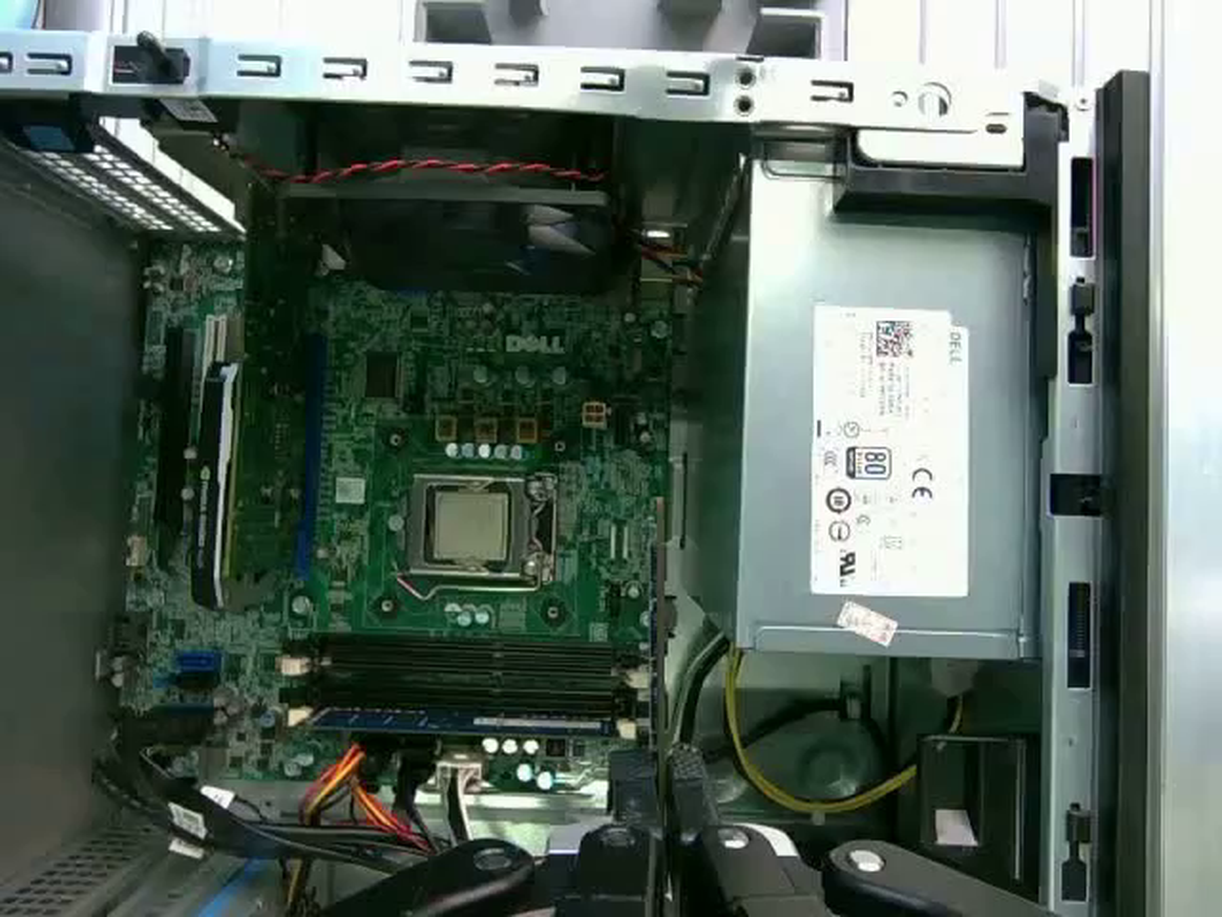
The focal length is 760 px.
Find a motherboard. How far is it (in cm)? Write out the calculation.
Location: (396, 526)
Edge pixels: (134, 491), (661, 542)
Span in pixels = sqrt((661 - 134)**2 + (542 - 491)**2) = 529 px
Actual span ~ 23.9 cm
Depth = focal length * actual span / span in pixels = 760 * 23.9 / 529 = 34.3 cm
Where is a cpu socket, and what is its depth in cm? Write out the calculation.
Location: (478, 524)
Edge pixels: (480, 577), (484, 475)
Span in pixels = sqrt((484 - 480)**2 + (577 - 475)**2) = 102 px
Actual span ~ 4.5 cm
Depth = focal length * actual span / span in pixels = 760 * 4.5 / 102 = 33.5 cm
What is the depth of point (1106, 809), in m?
0.189
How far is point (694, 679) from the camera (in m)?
0.336
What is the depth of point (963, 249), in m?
0.207
